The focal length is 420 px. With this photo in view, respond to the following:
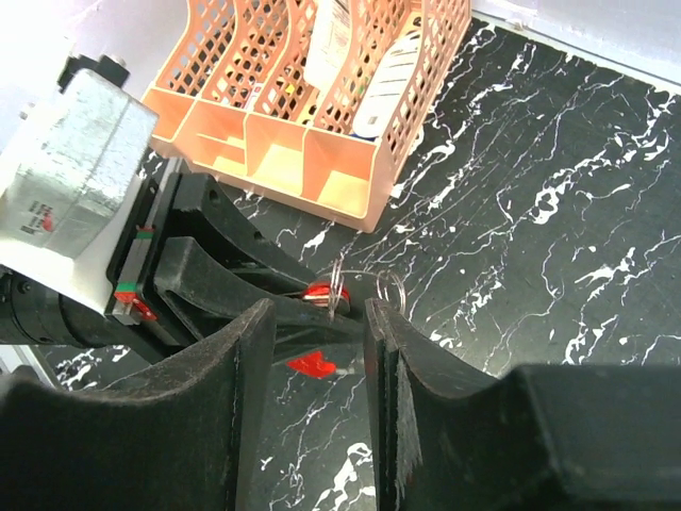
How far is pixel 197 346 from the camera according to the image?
96 mm

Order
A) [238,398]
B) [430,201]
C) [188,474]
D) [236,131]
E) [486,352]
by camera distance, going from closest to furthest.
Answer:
[188,474] < [238,398] < [486,352] < [430,201] < [236,131]

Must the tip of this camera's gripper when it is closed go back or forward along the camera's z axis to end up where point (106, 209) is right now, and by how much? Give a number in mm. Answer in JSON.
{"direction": "back", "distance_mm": 30}

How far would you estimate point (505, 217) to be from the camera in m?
0.44

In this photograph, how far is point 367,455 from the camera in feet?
1.34

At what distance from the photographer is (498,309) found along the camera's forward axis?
415 mm

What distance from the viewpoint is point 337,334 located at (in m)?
0.22

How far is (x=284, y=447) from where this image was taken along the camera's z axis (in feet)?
1.40

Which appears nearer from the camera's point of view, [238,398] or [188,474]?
[188,474]

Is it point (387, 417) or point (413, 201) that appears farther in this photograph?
point (413, 201)

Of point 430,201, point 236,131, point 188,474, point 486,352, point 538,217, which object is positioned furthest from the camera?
point 236,131

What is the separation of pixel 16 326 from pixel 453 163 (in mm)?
426

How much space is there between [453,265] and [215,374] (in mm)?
389

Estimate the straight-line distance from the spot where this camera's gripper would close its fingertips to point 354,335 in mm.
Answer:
77

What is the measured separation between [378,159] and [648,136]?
0.28 metres

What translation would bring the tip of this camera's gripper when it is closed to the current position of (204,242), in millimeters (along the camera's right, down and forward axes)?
(-51, -24, 32)

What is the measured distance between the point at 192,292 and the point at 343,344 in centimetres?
10.1

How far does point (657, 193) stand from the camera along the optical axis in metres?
0.41

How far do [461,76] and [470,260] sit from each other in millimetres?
241

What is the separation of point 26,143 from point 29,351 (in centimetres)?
58.2

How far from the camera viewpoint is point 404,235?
46.7 cm

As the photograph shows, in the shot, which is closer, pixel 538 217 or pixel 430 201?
pixel 538 217

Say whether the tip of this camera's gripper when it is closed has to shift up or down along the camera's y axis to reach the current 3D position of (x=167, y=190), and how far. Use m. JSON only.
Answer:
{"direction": "up", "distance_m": 0.045}

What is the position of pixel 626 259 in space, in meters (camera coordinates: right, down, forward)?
(0.274, 0.000, 0.399)

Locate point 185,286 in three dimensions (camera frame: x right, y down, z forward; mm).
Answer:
(-56, 10, 151)

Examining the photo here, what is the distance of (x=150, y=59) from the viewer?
2.107ft

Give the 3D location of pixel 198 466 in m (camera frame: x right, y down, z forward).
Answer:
(-0.022, 0.032, 0.065)
